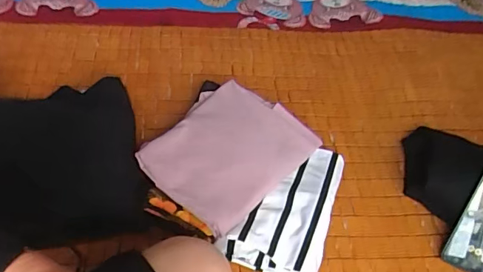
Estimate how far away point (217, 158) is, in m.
0.66
